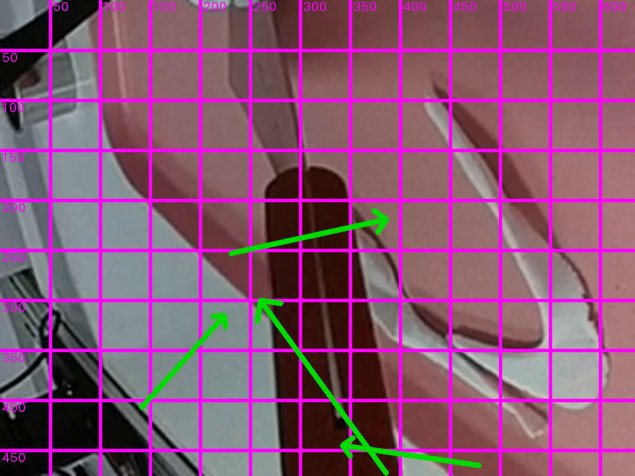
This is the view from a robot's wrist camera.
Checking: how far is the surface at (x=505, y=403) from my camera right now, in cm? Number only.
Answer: 19.5
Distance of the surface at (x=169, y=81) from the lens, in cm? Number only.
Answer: 29.7
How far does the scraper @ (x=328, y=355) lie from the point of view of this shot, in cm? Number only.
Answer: 10.6
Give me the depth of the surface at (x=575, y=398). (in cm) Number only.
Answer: 17.5
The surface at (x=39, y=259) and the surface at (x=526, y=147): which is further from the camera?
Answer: surface at (x=39, y=259)
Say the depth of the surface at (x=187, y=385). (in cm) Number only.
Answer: 43.8
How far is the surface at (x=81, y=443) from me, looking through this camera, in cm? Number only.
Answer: 61.0
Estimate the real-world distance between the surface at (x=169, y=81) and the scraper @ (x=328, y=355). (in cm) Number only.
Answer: 21.5
